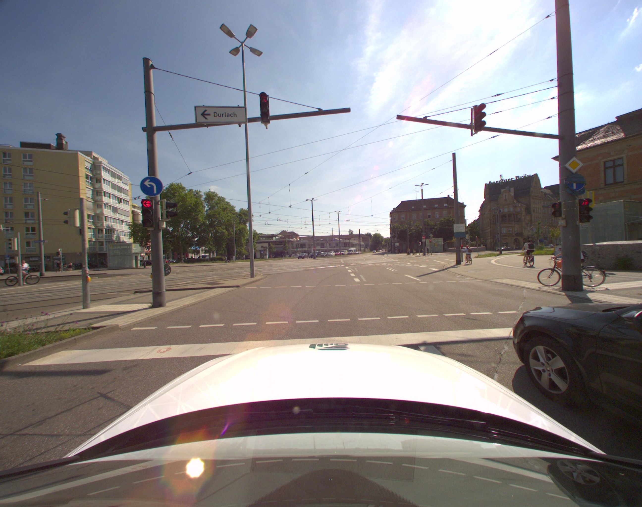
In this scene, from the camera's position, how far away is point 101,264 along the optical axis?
4929 cm

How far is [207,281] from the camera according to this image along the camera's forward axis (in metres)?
13.3

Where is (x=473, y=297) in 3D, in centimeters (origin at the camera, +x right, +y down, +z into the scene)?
(482, 145, 781)

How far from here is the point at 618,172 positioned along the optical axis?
87.1ft

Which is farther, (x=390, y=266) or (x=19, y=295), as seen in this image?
(x=390, y=266)

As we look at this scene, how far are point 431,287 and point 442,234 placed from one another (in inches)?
2948

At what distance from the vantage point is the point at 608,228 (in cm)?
1780

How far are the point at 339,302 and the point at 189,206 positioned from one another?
59.5 m

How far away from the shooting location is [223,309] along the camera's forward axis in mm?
6828

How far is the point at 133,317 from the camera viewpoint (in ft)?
19.6

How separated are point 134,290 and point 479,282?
16695mm

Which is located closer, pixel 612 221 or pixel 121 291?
pixel 121 291

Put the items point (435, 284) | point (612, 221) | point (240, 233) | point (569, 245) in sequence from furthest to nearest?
point (240, 233), point (569, 245), point (612, 221), point (435, 284)

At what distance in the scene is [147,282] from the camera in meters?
15.5

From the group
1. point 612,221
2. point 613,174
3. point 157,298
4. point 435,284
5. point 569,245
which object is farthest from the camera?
point 613,174

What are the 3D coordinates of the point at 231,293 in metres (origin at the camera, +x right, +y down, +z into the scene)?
(-3.69, 1.61, 9.47)

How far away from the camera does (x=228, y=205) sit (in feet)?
258

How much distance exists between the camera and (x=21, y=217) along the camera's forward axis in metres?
44.5

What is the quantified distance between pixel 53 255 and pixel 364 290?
6467 cm

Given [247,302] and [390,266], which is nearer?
[247,302]

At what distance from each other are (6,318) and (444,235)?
84914 millimetres

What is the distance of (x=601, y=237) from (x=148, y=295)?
2943 cm

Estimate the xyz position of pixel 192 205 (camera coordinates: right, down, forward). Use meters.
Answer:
(-30.59, -10.72, 55.39)
